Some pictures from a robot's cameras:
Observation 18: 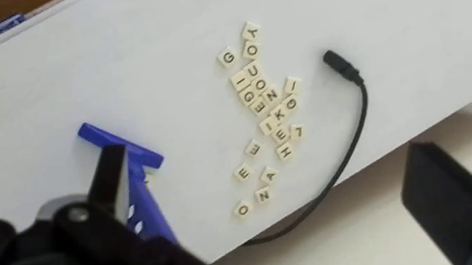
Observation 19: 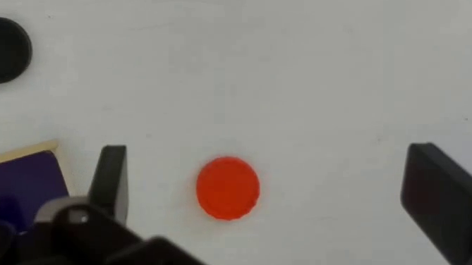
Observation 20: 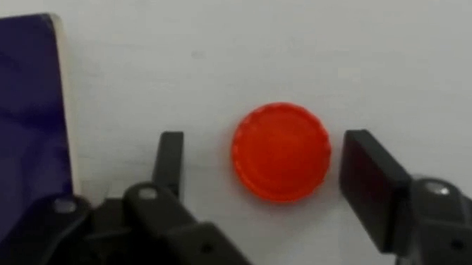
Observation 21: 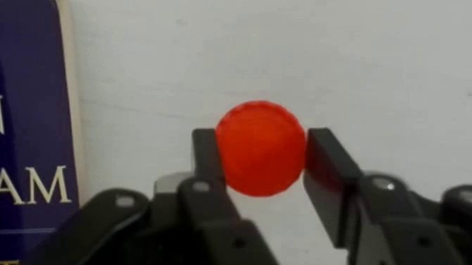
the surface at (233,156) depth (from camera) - 161 mm
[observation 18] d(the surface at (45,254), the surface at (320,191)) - 597 mm
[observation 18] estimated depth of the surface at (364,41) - 637 mm
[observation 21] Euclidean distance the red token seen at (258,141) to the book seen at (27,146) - 82 mm
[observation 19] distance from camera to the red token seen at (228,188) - 264 mm
